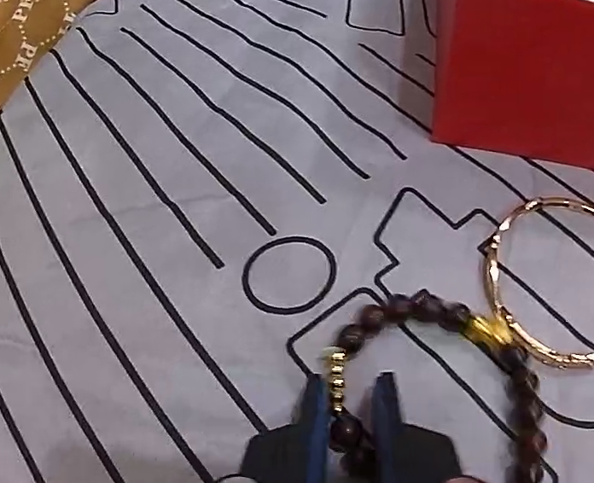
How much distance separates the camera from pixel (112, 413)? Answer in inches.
Looks like 4.8 in.
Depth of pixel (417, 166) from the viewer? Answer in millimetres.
Around 173 mm.
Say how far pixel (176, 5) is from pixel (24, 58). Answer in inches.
Straight line: 4.5 in.
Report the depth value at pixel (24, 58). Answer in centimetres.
Its depth is about 28.7 cm.
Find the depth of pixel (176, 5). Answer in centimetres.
Estimated at 25.1 cm.
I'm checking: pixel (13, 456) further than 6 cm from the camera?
Yep
